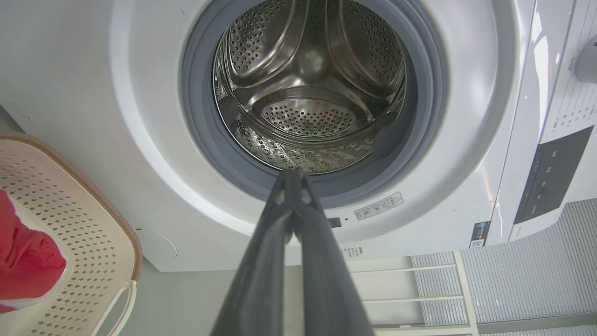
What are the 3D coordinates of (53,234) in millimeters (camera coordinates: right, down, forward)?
(-419, 125, 376)

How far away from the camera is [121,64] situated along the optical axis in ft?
0.936

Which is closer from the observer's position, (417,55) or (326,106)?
(417,55)

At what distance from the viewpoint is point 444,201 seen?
13.57 inches

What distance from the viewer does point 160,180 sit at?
1.240ft

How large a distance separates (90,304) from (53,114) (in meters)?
0.304

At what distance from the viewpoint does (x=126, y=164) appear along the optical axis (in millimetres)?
367

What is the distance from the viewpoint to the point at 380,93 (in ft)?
2.177

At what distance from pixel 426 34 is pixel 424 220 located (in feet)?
0.891

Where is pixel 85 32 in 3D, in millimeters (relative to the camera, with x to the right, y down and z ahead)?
(-250, -153, 257)

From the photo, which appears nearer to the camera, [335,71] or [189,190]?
[189,190]

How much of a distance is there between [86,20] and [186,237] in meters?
0.378

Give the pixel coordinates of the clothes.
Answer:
[25,261]

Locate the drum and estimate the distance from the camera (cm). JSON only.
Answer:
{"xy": [308, 84], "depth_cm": 66.7}

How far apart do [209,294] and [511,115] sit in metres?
0.870

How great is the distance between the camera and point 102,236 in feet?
1.262

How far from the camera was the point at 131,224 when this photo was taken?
0.458 m

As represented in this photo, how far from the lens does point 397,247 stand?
412 mm

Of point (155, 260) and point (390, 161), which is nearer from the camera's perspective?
point (390, 161)
